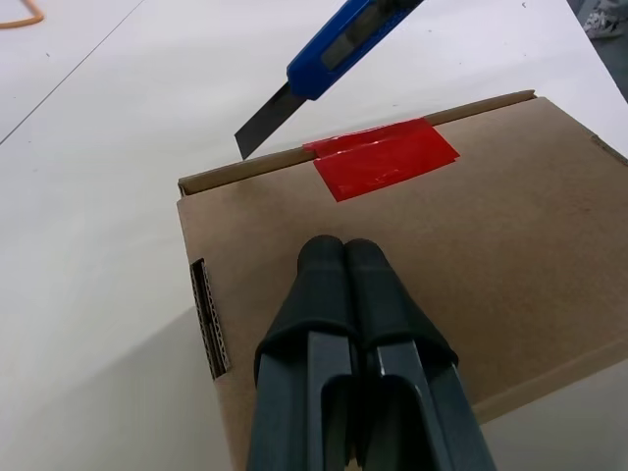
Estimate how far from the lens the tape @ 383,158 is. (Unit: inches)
5.5 inches.
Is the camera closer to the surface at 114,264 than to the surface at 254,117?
No.
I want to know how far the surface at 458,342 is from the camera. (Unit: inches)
3.6 inches.
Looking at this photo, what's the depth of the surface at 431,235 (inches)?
4.5 inches.
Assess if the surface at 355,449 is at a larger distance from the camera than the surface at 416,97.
No.
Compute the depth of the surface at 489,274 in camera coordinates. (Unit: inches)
4.1 inches.
